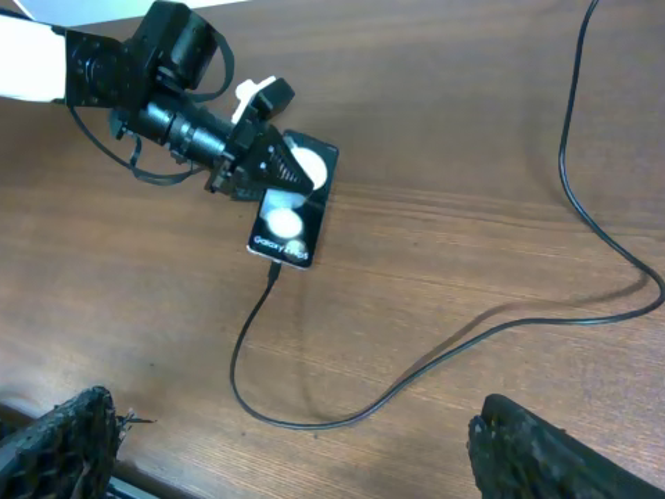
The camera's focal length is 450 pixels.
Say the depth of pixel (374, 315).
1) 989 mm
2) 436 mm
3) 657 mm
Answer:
2) 436 mm
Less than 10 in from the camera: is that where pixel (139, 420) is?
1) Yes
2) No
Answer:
2) No
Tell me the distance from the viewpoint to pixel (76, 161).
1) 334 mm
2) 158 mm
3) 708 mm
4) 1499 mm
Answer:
3) 708 mm
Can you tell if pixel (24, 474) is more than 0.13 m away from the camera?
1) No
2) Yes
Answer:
1) No
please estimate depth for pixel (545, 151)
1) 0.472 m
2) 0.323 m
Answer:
1) 0.472 m
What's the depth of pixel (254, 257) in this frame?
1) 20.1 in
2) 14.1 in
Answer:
1) 20.1 in
